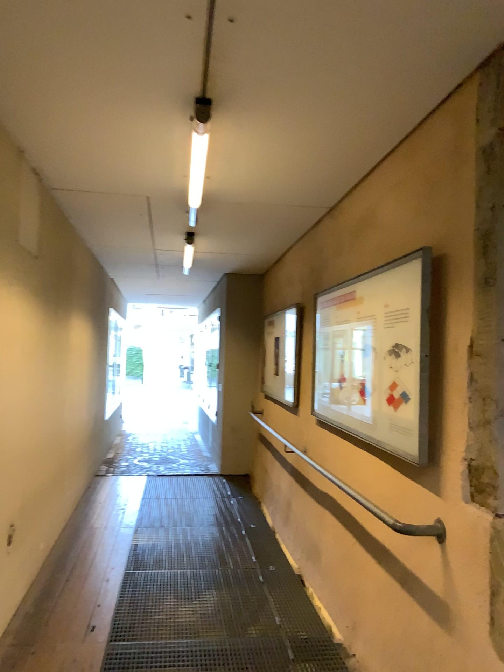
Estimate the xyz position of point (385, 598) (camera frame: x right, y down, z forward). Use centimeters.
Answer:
(61, 122, 260)

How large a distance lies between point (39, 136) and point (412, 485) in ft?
7.84

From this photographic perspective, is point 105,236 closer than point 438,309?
No

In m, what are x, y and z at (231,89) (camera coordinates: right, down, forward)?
(-0.09, -0.97, 2.22)

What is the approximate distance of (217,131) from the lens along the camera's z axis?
264 centimetres

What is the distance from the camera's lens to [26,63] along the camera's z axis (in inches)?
81.8

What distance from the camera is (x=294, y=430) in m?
4.77

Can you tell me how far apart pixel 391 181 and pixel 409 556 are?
1792 mm

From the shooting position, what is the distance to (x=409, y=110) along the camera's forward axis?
2373 mm

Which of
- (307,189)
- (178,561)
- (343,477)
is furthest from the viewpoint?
(178,561)

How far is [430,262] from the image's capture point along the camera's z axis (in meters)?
2.31

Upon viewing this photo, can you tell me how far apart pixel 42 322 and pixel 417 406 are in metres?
2.50

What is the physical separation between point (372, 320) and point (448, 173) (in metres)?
0.87

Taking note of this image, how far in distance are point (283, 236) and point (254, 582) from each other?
9.14 feet

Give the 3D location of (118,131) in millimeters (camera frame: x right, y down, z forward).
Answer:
(-639, -960, 2660)

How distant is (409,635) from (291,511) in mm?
2208

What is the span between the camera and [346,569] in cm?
312

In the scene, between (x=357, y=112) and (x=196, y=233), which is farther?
(x=196, y=233)

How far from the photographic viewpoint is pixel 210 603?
344cm

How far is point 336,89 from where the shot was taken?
2.17m

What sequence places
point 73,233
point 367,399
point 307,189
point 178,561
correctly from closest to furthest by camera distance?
point 367,399, point 307,189, point 178,561, point 73,233

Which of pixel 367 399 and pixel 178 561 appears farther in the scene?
pixel 178 561

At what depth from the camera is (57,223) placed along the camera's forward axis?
4.16 m
